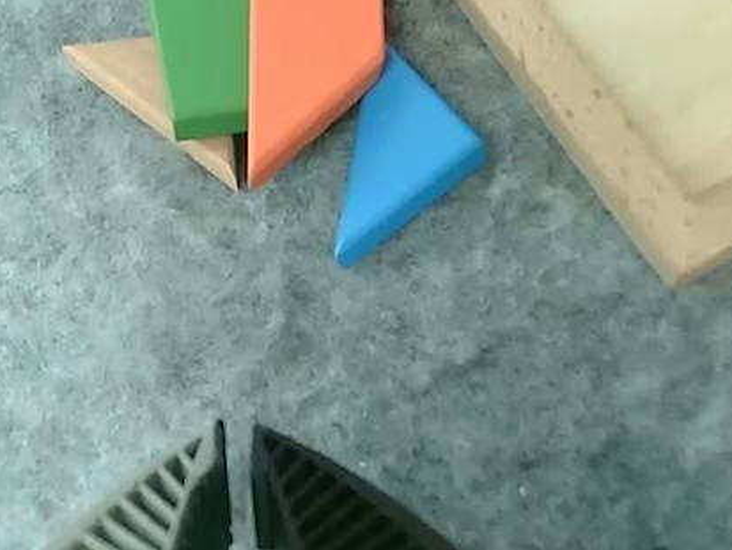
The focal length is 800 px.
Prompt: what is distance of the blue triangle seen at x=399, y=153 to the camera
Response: 0.144 m

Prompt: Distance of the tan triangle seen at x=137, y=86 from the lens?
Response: 0.151 m

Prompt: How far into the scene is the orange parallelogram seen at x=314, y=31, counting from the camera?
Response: 0.148 m

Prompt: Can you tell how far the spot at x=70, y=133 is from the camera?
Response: 0.158 m

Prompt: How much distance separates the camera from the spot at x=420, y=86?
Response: 0.146 m

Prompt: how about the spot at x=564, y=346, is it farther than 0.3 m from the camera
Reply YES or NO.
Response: NO

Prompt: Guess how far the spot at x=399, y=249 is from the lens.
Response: 0.145 m

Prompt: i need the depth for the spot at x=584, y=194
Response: 0.146 m

